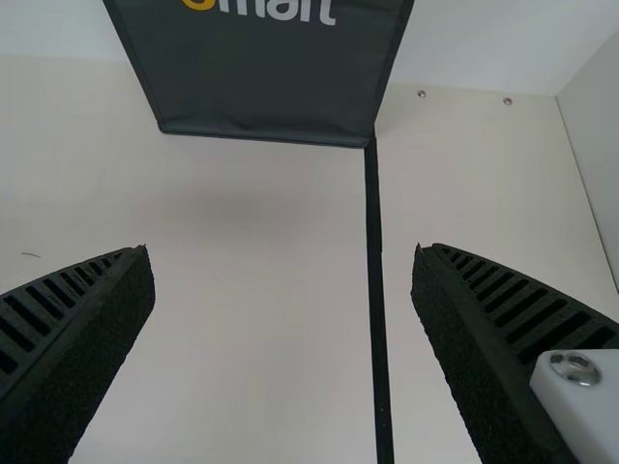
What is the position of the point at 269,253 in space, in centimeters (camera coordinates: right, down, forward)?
(-5.0, 2.7, 46.2)

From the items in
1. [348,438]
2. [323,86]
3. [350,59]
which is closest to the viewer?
[348,438]

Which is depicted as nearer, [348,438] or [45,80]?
[348,438]

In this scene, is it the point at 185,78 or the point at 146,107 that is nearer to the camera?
the point at 185,78

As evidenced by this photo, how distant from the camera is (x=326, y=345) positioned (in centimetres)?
42.1

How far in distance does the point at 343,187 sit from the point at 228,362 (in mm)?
261

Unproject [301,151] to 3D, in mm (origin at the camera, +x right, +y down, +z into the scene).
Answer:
(-13, -112, 530)

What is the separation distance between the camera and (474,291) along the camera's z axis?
0.090 m

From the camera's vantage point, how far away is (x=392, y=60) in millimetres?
409

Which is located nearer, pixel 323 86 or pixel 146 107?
pixel 323 86

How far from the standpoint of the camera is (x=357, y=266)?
463mm

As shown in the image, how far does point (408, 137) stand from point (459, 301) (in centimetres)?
50.5

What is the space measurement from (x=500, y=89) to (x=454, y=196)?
9.08 inches

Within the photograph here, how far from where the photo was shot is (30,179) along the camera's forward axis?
1.589 ft

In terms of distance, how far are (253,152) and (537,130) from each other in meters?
0.432

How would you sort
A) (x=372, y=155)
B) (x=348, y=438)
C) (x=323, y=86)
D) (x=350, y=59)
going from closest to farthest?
(x=348, y=438)
(x=350, y=59)
(x=323, y=86)
(x=372, y=155)

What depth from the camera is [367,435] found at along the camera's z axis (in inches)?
15.16

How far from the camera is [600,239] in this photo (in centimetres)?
50.4

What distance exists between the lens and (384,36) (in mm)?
381

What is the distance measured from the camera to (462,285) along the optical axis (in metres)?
0.091

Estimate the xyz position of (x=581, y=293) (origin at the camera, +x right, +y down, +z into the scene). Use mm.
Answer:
(340, 77, 470)

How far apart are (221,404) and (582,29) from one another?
658 millimetres

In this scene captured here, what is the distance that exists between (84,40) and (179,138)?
0.213 meters
